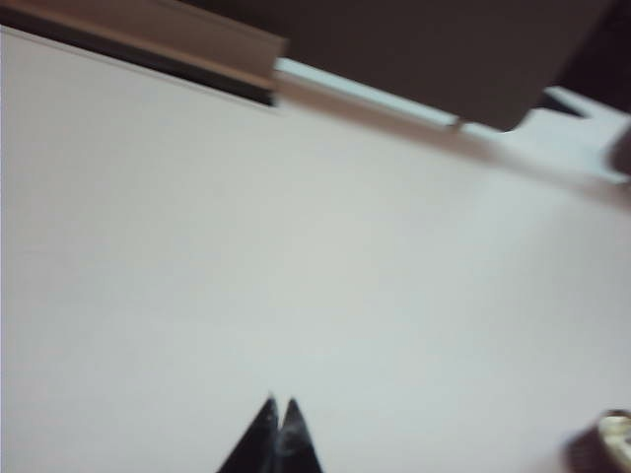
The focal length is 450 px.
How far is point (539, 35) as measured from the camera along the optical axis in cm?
63.6

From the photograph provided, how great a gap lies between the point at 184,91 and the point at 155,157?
0.146 metres

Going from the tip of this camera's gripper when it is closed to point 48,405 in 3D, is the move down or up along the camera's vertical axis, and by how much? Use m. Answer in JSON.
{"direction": "down", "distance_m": 0.037}

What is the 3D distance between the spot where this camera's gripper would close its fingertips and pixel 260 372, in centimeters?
16.5

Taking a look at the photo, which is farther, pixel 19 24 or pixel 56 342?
pixel 19 24

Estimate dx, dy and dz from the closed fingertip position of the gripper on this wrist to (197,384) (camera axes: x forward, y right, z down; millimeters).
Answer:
(138, -56, 39)

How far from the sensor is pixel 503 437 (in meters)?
0.284

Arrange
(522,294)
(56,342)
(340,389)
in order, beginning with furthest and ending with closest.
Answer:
(522,294) → (340,389) → (56,342)

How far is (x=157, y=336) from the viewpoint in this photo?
246 mm

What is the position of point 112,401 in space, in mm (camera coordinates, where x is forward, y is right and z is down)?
(211, -99, 77)

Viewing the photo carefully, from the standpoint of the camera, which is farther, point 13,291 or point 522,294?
point 522,294

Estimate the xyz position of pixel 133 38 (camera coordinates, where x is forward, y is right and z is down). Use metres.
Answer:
(0.545, -0.231, -0.241)

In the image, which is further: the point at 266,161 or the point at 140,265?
the point at 266,161

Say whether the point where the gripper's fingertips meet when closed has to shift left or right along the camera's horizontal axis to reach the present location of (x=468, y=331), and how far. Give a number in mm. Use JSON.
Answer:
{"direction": "right", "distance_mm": 122}

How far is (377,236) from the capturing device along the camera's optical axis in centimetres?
40.6

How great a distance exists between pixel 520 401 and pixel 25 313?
1.018ft

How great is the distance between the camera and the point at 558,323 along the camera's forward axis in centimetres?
40.7

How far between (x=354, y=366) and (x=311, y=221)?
0.471 feet

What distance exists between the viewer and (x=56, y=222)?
28.2 cm

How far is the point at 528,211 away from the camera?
582mm

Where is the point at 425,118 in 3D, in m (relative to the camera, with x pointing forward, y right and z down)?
(0.727, 0.165, -0.193)

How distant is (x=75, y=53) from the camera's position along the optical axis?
0.464 meters

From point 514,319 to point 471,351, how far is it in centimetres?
7.5

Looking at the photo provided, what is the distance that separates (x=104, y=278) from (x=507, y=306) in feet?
1.057

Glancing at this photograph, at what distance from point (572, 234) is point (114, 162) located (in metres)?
0.537

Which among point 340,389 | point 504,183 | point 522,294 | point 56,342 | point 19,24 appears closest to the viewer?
point 56,342

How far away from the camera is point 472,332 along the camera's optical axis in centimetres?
35.1
